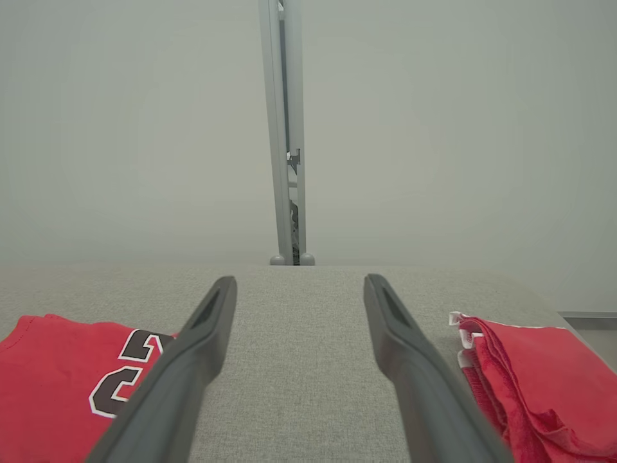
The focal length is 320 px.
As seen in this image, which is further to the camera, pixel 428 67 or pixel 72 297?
pixel 428 67

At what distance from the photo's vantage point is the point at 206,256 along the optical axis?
2.736ft

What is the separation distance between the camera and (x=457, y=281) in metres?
0.45

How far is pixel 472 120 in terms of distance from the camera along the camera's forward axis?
2.296ft

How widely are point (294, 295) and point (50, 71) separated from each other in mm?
757

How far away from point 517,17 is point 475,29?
0.256 feet

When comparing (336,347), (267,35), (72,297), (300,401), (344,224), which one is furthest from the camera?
(344,224)

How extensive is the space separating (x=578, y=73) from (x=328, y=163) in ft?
1.74

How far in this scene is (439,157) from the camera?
2.398ft

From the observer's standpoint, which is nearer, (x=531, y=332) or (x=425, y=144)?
(x=531, y=332)

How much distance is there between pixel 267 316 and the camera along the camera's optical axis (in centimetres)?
37.9

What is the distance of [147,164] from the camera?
75.6 cm

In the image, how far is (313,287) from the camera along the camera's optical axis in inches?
17.50

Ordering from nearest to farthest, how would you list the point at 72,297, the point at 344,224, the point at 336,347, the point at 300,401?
the point at 300,401 → the point at 336,347 → the point at 72,297 → the point at 344,224

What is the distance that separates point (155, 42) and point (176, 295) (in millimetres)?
556

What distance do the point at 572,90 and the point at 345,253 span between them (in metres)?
0.58

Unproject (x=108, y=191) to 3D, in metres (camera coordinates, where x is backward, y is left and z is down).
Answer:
(-0.780, 0.503, -0.100)

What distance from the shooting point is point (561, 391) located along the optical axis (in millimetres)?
237

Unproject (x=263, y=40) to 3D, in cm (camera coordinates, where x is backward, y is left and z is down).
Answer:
(-66.9, 9.2, -38.9)

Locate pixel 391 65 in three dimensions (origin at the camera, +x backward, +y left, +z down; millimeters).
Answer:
(-672, -168, -337)

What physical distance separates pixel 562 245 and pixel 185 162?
945 mm

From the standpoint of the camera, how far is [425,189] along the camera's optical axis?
75.9cm

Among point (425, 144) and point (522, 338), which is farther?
point (425, 144)
